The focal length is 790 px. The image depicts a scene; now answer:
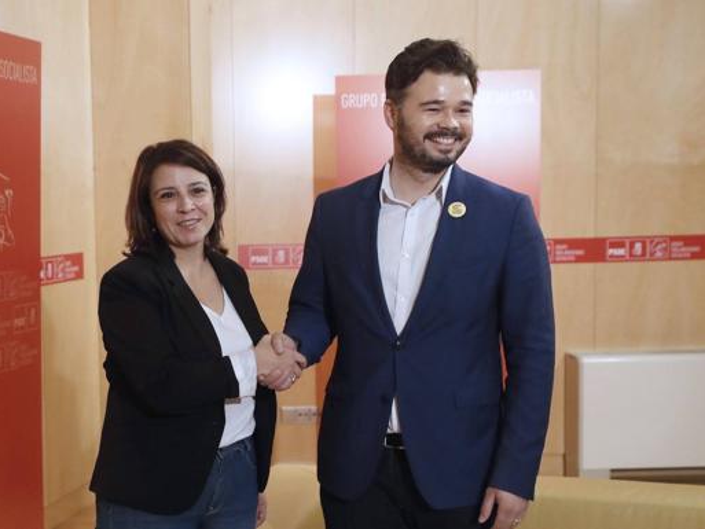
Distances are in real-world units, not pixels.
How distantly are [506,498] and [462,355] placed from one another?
0.35 meters

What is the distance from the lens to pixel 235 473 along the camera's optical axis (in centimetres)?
202

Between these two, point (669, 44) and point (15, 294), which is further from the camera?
point (669, 44)

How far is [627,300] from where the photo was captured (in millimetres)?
4704

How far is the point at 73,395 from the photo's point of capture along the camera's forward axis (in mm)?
4278

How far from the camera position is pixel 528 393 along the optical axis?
1.91 m

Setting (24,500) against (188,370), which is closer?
(188,370)

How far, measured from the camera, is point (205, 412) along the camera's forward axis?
6.43 feet

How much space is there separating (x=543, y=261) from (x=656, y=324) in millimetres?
3078

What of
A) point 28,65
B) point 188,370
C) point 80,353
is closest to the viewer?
point 188,370

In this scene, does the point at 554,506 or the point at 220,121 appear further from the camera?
the point at 220,121

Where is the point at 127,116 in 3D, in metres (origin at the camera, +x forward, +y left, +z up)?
(4.49, 1.29, 0.85)

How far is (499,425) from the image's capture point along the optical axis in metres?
1.99

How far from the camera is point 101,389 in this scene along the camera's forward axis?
457cm

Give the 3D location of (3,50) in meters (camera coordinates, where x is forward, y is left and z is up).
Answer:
(2.83, 1.26, 0.77)

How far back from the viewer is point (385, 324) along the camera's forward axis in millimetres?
1934

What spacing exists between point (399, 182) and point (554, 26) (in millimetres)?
2933

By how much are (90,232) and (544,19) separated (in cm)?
286

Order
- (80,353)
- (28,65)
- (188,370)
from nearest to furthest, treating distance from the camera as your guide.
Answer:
1. (188,370)
2. (28,65)
3. (80,353)

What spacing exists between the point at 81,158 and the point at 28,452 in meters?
1.81

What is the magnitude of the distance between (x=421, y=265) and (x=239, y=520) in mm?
811

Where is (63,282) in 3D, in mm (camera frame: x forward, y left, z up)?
(4141, 1523, -94)

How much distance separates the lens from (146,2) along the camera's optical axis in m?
4.49
